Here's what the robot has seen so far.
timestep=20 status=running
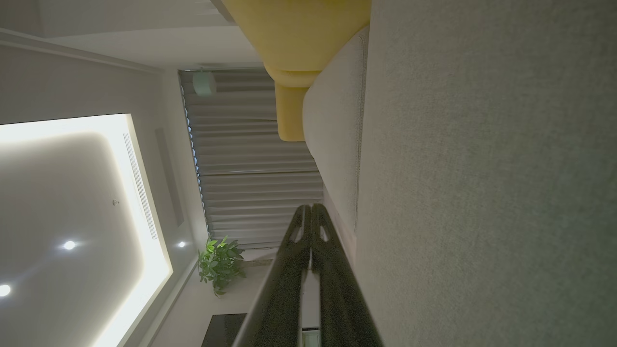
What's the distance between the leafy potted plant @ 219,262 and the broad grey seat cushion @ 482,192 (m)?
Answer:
3.62
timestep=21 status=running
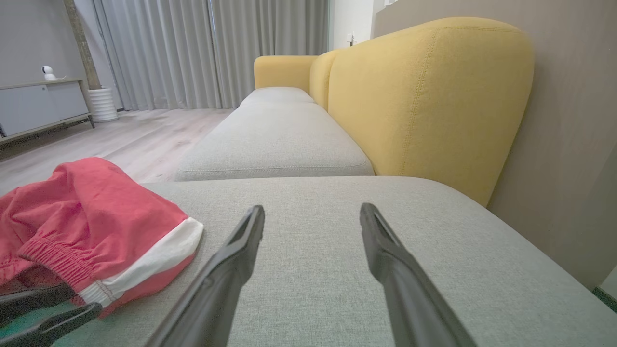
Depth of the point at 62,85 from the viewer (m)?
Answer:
2.07
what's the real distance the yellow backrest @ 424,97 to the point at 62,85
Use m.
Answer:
3.06
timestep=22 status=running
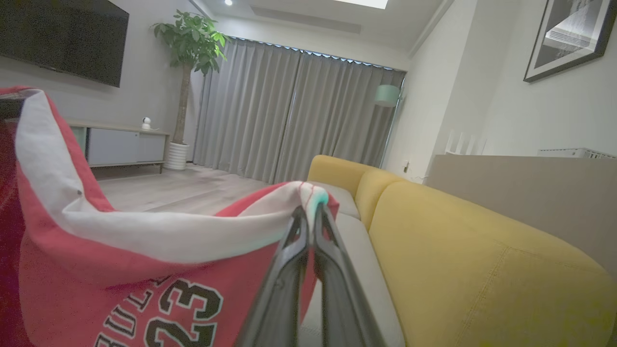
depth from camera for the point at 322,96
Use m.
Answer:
3.56
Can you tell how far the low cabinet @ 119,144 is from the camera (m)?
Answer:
2.18
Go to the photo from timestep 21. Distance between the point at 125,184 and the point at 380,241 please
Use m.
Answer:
0.26
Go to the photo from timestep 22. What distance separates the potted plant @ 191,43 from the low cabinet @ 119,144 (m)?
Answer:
1.47
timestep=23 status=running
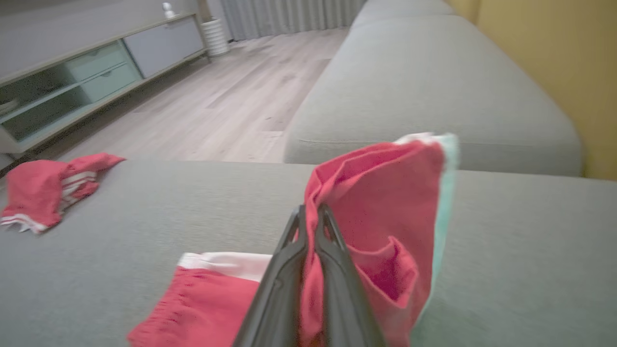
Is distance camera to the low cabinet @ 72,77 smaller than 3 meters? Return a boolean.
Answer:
True
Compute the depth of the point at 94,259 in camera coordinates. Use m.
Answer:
0.28
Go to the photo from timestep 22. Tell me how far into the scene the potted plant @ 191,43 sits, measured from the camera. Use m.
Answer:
2.75
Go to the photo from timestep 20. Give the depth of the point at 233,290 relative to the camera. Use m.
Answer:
3.37
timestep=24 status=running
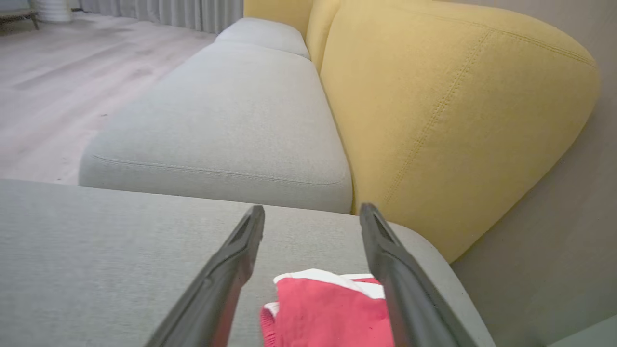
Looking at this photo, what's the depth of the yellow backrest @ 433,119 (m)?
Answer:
0.37
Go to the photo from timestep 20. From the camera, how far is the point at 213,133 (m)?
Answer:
3.66
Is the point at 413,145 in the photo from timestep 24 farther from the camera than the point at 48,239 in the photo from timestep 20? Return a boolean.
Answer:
False
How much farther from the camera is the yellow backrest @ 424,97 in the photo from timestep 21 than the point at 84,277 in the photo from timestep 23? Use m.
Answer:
0.26
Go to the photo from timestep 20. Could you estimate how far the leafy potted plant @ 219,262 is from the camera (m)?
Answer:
3.34
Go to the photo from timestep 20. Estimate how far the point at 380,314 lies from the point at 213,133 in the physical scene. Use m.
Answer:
3.86
